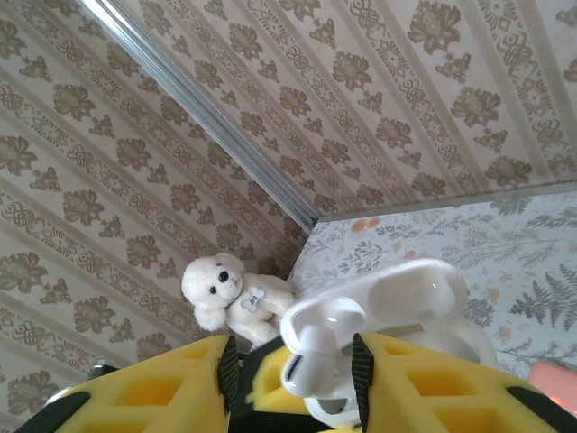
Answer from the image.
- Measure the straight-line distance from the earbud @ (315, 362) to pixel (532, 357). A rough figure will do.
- 41cm.
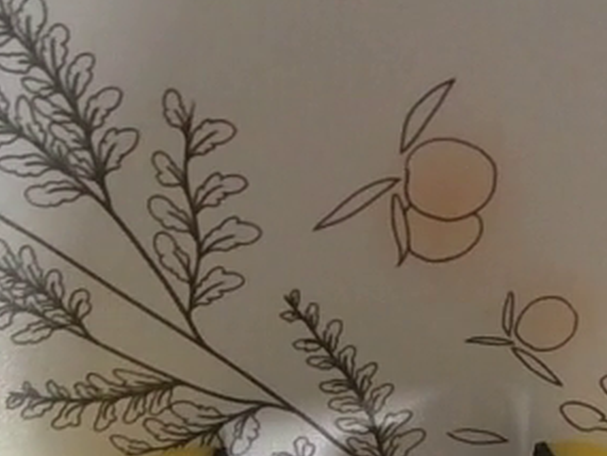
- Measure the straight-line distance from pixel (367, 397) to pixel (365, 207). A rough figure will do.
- 2cm.
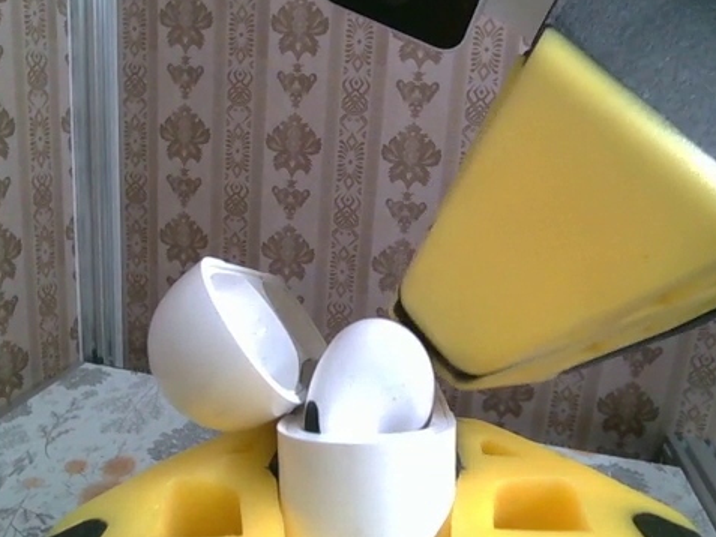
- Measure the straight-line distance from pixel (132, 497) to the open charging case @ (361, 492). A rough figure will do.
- 3cm.
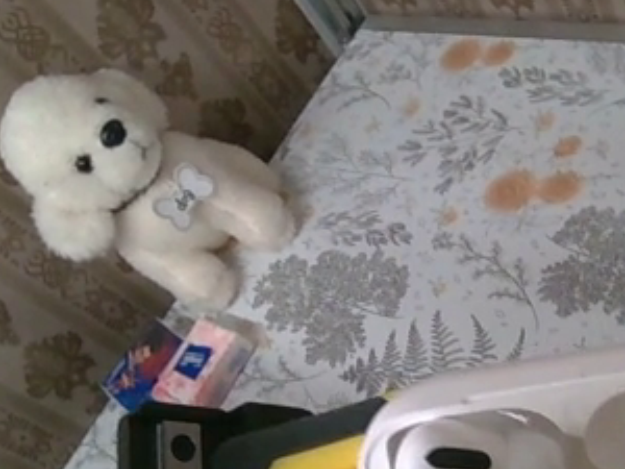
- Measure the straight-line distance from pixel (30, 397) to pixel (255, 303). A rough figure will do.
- 23cm.
